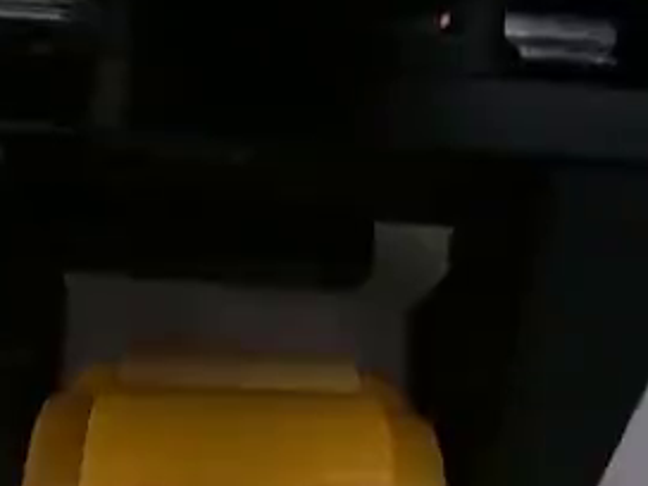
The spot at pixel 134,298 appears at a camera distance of 17 cm.
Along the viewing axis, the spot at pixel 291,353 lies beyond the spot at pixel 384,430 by 7 cm.
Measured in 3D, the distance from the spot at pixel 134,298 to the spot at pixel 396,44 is 8 cm.
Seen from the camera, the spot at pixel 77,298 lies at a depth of 17 cm.
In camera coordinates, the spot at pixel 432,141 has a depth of 10 cm.
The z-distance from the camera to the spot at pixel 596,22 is 11 cm.
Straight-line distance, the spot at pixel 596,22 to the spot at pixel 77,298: 10 cm.
